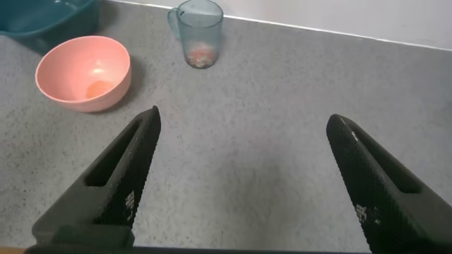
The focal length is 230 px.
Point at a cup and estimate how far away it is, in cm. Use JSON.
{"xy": [195, 18], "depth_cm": 47.7}
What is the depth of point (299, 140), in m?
0.416
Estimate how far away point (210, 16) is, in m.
0.473
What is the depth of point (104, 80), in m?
0.438
